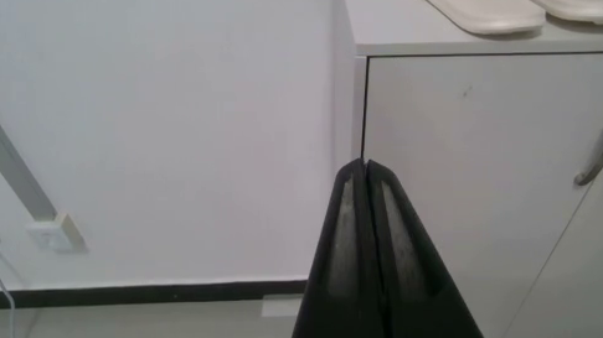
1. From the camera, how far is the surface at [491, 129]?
Looks like 32.7 centimetres.
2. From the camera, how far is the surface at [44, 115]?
Looks like 60.8 centimetres.
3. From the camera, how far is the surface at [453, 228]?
Looks like 40.1 centimetres.
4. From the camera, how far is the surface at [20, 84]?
Looks like 58.0 centimetres.
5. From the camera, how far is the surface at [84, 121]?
Looks like 61.5 centimetres.
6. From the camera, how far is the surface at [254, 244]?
Looks like 77.8 centimetres.
